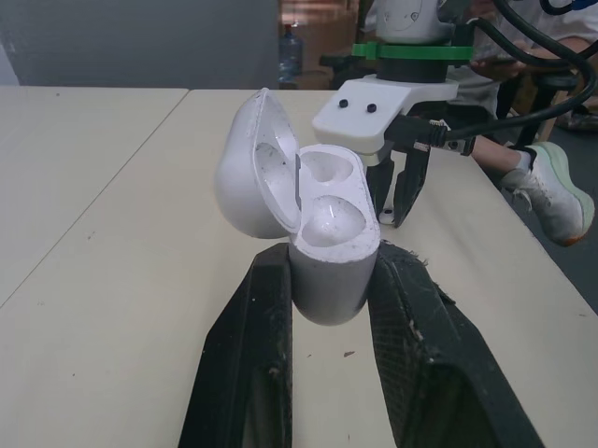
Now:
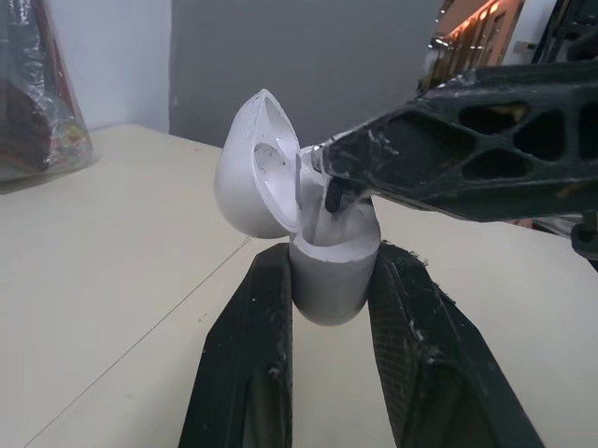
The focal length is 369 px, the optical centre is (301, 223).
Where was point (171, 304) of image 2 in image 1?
[66, 245]
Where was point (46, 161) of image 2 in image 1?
out of view
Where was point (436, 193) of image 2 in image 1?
moved
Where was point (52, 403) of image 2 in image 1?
out of view
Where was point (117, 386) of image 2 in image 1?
[30, 322]
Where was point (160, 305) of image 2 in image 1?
[54, 248]
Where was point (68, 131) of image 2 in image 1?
out of view
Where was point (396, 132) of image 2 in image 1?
on the gripper
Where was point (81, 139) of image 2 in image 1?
out of view
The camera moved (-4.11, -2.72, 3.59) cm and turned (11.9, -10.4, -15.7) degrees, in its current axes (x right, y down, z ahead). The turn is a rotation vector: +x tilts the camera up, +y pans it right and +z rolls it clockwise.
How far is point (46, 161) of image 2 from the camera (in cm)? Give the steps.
Match in image 1: out of view, so can't triangulate
Depth by eye ≈ 43.7 cm
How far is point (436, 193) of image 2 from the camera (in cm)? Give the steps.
Match in image 1: it moved, so can't triangulate
Depth by eye ≈ 6.5 cm
